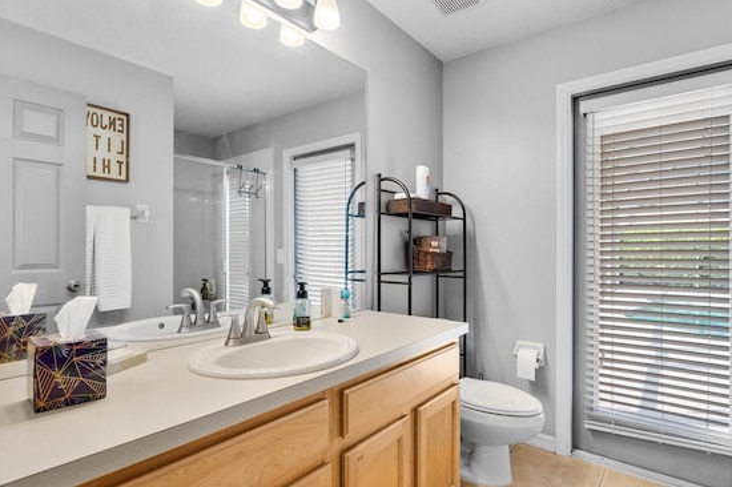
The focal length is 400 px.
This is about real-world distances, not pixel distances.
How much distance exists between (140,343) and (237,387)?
1.62 ft

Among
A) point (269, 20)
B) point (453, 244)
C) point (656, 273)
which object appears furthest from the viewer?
point (453, 244)

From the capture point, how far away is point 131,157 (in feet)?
4.13

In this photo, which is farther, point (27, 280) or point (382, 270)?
point (382, 270)

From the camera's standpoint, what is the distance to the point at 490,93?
2.52 meters

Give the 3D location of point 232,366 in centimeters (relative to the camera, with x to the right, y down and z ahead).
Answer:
(-42, 38, 126)

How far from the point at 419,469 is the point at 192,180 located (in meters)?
1.30

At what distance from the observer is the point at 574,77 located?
2229 mm

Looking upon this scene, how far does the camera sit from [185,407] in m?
0.82

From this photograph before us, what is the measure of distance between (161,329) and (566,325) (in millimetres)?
1987

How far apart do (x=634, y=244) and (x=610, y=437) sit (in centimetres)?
104

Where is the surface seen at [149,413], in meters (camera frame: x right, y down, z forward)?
(-0.42, 0.33, 0.80)

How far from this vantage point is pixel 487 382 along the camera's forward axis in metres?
2.20

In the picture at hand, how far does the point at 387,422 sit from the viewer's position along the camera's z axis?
131 cm

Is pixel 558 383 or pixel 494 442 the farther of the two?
pixel 558 383

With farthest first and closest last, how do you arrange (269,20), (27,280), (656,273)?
(656,273)
(269,20)
(27,280)

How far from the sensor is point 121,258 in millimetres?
1232

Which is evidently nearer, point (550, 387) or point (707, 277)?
point (707, 277)

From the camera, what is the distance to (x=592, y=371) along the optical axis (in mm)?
2193

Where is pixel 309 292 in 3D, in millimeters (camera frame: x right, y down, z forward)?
(-263, 228, 1890)

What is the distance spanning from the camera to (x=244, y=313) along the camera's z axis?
5.10 ft

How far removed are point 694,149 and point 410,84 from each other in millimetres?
1480

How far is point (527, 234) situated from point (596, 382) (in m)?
0.88
